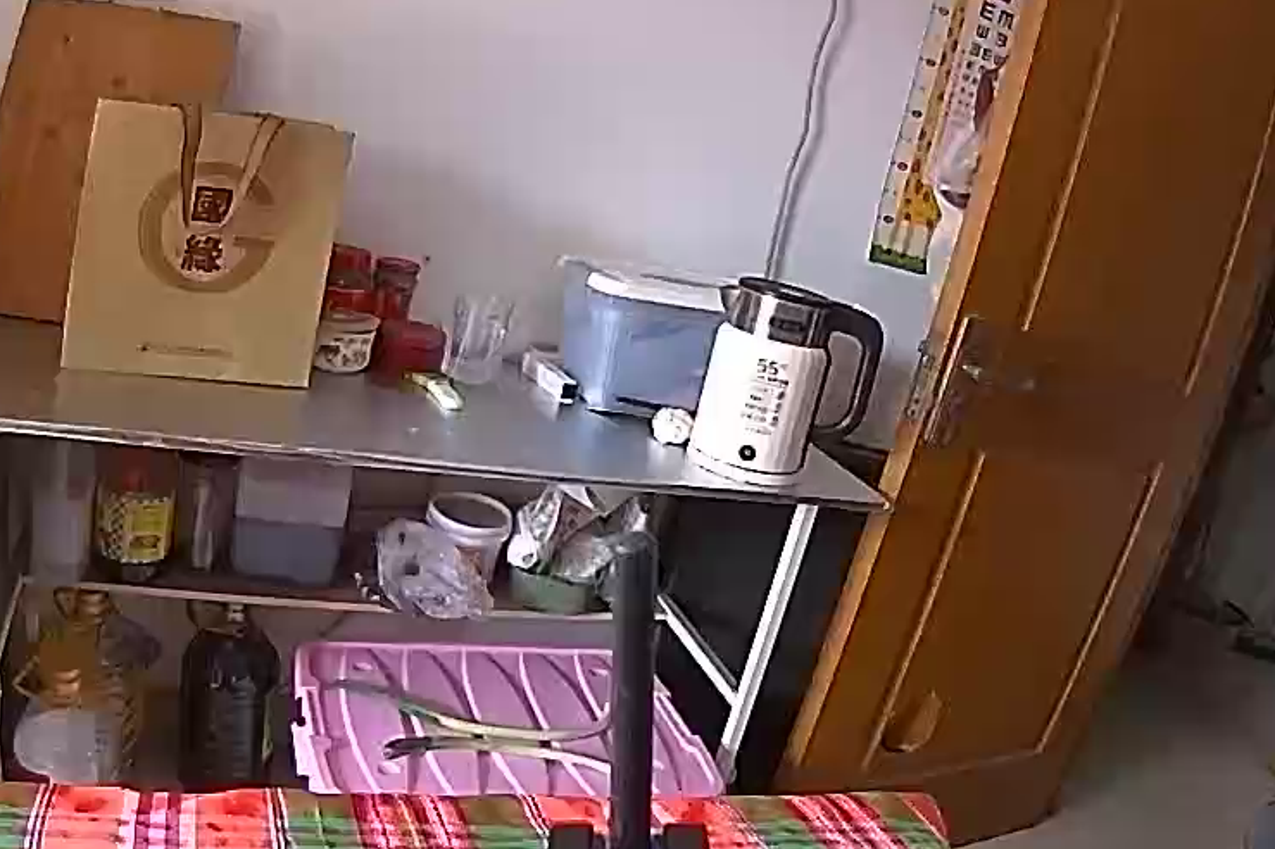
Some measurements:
Compared with the paper bag @ (211, 216), the kettle sits to the right in the photo.
the on-screen vertical direction for getting the kettle to the paper bag @ (211, 216) is up
